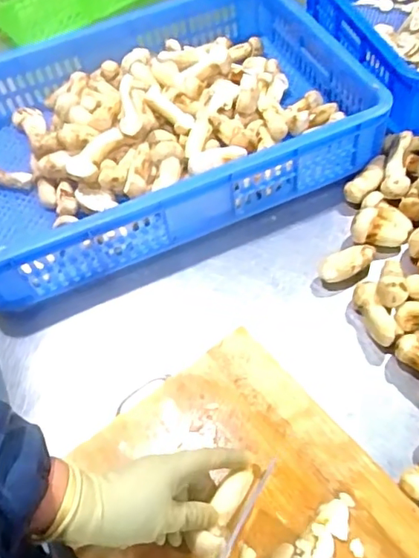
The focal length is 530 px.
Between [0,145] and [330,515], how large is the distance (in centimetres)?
74.0

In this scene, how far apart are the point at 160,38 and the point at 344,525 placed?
822 millimetres

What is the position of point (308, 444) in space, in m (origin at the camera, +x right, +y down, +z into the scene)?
(0.103, 0.172, 0.545)

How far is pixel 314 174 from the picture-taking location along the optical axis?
0.763 metres

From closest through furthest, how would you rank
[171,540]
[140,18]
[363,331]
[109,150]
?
[171,540]
[363,331]
[109,150]
[140,18]

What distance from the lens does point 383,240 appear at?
683mm

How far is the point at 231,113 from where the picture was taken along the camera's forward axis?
84.4 cm

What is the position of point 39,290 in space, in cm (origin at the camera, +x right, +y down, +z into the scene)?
(-21.7, 1.6, 70.0)

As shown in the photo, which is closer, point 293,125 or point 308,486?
point 308,486

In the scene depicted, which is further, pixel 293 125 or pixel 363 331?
pixel 293 125

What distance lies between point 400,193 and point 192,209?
28.8cm

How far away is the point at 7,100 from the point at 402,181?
65.3cm

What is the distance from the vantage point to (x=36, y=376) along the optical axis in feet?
2.200

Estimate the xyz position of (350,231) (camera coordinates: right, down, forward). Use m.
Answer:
(0.190, -0.063, 0.713)

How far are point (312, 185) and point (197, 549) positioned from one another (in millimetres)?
513

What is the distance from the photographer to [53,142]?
2.619ft

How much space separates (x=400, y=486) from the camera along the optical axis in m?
0.508

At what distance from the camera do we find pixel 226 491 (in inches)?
19.59

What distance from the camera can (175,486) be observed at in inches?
18.10

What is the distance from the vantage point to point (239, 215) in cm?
75.7

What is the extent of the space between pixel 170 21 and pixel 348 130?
16.36 inches

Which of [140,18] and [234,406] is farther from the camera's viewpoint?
[140,18]

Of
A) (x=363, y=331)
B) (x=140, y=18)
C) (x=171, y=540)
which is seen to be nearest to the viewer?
(x=171, y=540)
